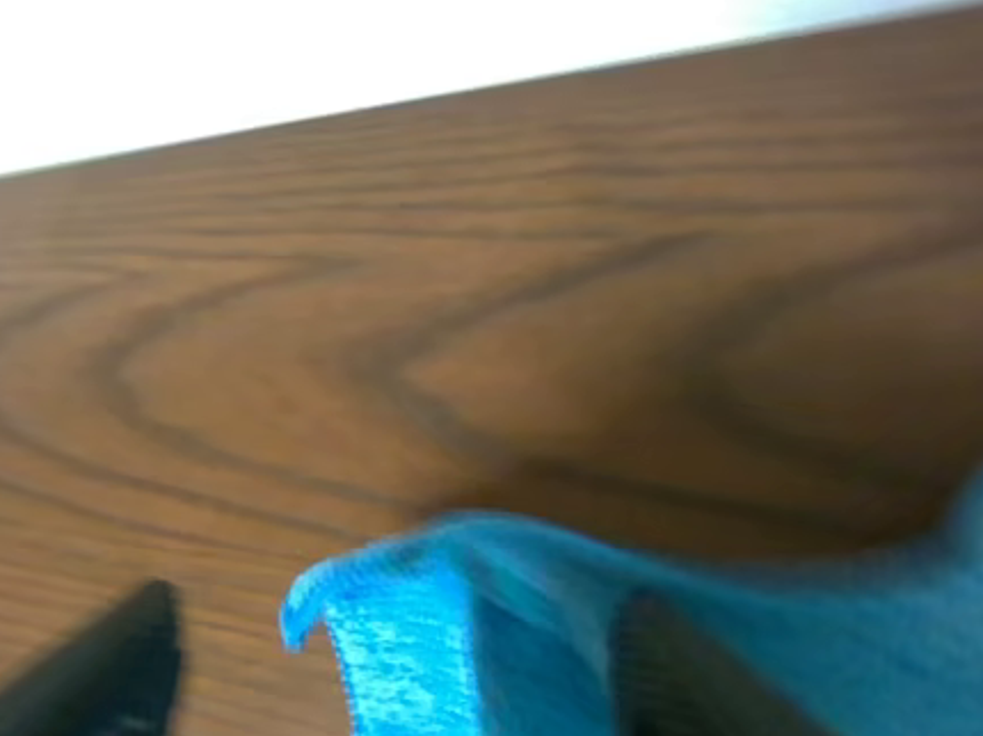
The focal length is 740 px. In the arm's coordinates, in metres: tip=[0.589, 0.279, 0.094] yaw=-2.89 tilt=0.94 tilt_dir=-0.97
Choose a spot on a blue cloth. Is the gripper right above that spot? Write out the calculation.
Blue cloth: at (945, 645)
Going straight down, the gripper lands at: (557, 675)
Gap right in the picture ≈ 0.073 m
Gap up in the picture ≈ 0.004 m
Picture right, in the arm's axes = (cos(yaw), sin(yaw)) = (cos(-2.89), sin(-2.89)) = (-0.969, -0.249)
Picture up, in the arm's axes = (-sin(yaw), cos(yaw)) = (0.249, -0.969)
Move = gap right * picture right + gap up * picture up = 0.073 * (-0.969, -0.249) + 0.004 * (0.249, -0.969) = (-0.070, -0.022) m
Goal = tip + move = (0.589, 0.279) + (-0.070, -0.022) = (0.519, 0.257) m
Distance to move = sqrt((-0.070)^2 + (-0.022)^2) = 0.073 m
Lined up (within 0.02 m)? 0.073 >= 0.02, so no
